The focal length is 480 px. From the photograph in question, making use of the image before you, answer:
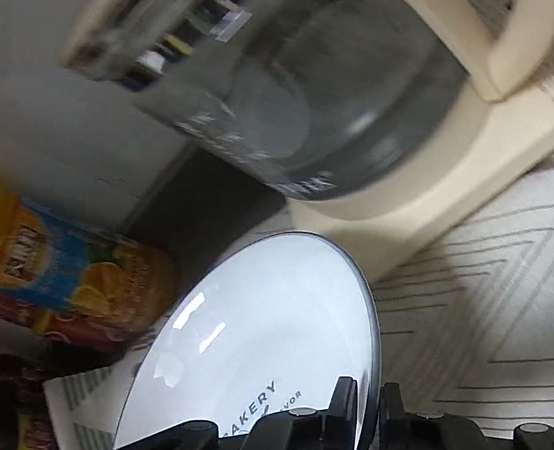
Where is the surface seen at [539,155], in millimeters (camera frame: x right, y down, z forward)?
(121, -36, 202)

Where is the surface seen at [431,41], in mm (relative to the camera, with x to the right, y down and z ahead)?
(60, -77, 182)

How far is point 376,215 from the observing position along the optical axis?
24.3 cm

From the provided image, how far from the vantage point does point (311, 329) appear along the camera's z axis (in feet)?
0.581

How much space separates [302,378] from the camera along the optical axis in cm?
17.3

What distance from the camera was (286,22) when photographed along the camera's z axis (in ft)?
0.531

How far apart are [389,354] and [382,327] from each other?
0.016 metres

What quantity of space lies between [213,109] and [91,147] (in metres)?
0.243

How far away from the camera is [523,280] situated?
0.198 m

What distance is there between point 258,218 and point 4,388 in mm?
316

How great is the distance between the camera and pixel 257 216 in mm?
358

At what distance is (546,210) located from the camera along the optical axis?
7.94 inches

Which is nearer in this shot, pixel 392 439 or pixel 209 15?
pixel 392 439

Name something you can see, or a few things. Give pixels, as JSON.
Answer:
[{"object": "glass kettle", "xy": [303, 63]}]

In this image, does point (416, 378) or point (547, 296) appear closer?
point (547, 296)

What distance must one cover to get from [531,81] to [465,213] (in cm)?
7.6

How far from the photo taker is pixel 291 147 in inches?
7.89

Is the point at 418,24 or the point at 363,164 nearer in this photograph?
the point at 418,24
